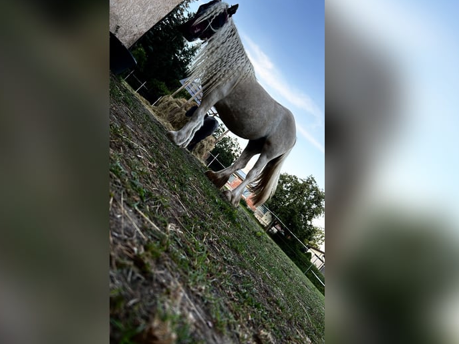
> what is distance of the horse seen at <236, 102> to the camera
379.3 cm
